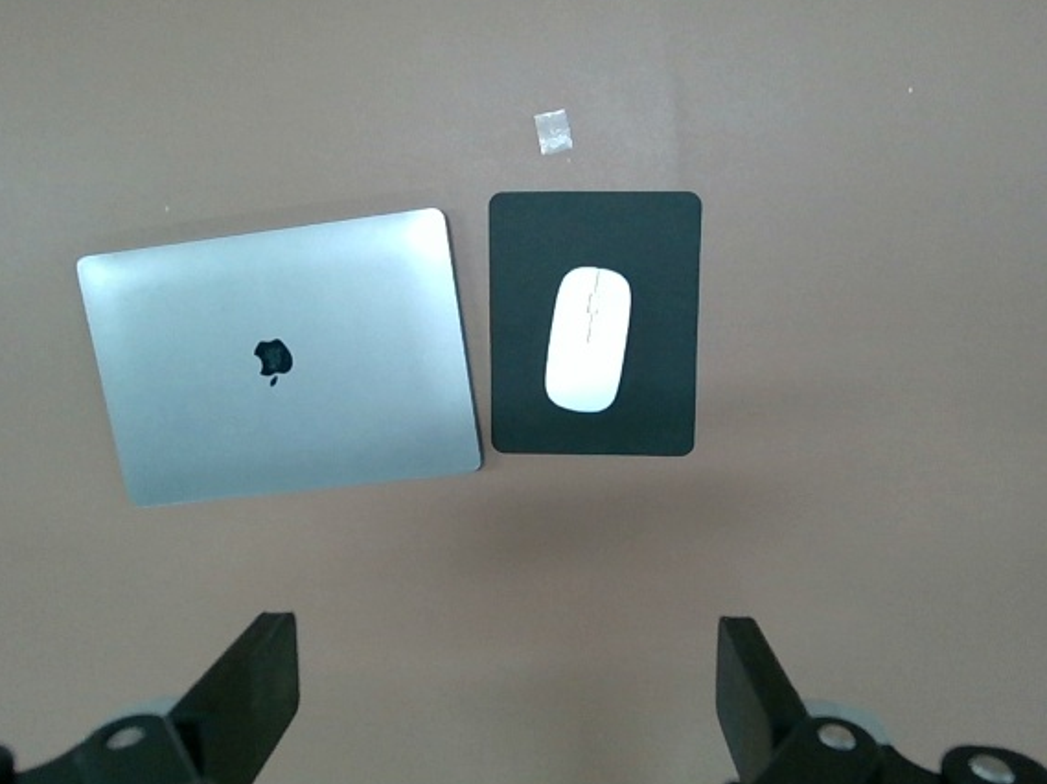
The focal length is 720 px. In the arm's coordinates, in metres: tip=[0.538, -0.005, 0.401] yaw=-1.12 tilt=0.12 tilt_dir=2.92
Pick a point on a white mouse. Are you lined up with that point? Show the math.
White mouse: at (591, 317)
Spot straight below the gripper: (578, 350)
Offset right in the picture ≈ 0.011 m
Offset up in the picture ≈ 0.026 m
Picture right, in the arm's axes = (cos(yaw), sin(yaw)) = (cos(-1.12), sin(-1.12)) = (0.436, -0.900)
Picture up, in the arm's axes = (-sin(yaw), cos(yaw)) = (0.900, 0.436)
Move = offset right × picture right + offset up × picture up = 0.011 × (0.436, -0.900) + 0.026 × (0.900, 0.436) = (0.028, 0.001) m
New position = tip + move = (0.538, -0.005) + (0.028, 0.001) = (0.566, -0.004) m
Distance to move = √(0.028² + 0.001²) = 0.028 m
Lined up (within 0.02 m)? 0.028 ≥ 0.02, so no
